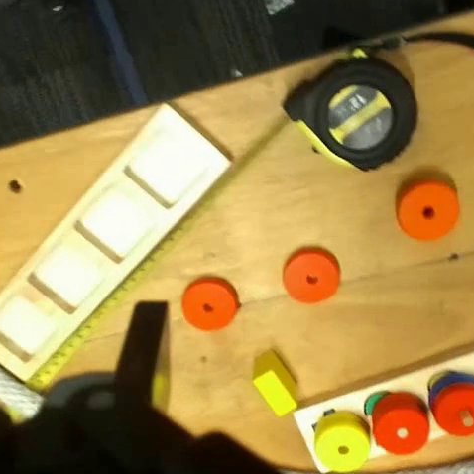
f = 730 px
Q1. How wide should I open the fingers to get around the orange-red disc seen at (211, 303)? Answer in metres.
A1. 0.038

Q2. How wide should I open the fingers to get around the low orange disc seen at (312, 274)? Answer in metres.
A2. 0.036

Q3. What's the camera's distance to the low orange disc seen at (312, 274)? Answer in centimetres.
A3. 47.0

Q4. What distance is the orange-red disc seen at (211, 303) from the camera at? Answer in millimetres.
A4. 485

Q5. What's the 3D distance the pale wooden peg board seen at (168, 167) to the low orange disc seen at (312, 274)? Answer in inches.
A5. 4.6

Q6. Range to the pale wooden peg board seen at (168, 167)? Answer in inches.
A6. 18.0

